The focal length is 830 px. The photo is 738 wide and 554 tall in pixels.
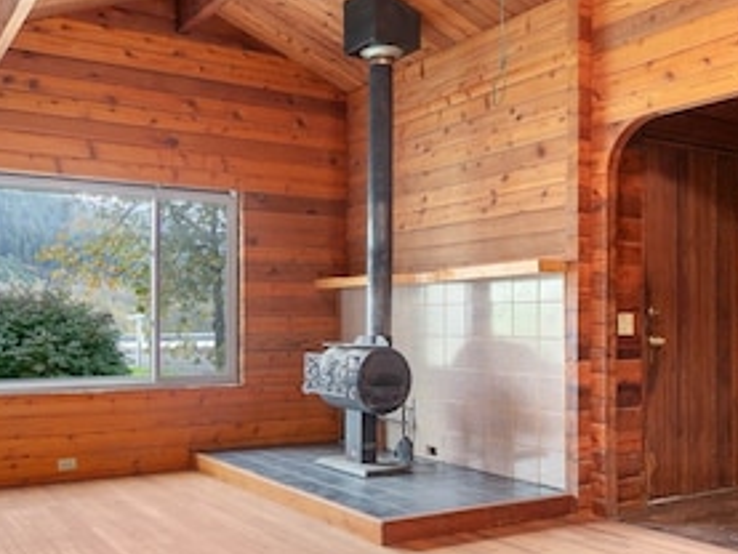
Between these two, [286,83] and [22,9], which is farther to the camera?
[286,83]

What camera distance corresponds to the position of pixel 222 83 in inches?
253

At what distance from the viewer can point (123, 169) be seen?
19.5 feet

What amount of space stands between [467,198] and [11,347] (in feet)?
10.7

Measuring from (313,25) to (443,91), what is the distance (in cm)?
109

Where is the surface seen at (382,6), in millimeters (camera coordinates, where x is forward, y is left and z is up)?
(5346, -73, 1697)

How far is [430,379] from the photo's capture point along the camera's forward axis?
5.91 metres

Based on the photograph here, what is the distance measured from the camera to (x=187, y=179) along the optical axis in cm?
620

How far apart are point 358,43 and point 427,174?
1113 mm

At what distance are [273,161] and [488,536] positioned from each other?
11.7ft

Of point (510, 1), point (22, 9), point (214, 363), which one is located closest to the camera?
point (22, 9)

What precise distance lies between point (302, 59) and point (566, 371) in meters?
3.36

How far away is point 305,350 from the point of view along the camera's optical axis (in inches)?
262

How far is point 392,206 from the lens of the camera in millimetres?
5919

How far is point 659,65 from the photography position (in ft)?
14.8

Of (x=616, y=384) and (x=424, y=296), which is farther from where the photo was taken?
(x=424, y=296)

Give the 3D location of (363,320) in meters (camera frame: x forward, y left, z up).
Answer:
(6.53, 0.05, -0.36)

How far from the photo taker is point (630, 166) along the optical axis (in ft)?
16.9

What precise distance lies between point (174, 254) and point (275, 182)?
3.32 feet

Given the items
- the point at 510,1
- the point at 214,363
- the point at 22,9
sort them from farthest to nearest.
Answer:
1. the point at 214,363
2. the point at 510,1
3. the point at 22,9

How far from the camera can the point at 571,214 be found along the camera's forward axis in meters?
4.86

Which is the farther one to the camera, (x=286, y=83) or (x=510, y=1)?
(x=286, y=83)

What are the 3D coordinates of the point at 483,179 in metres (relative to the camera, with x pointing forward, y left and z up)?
(5.54, -0.75, 0.63)
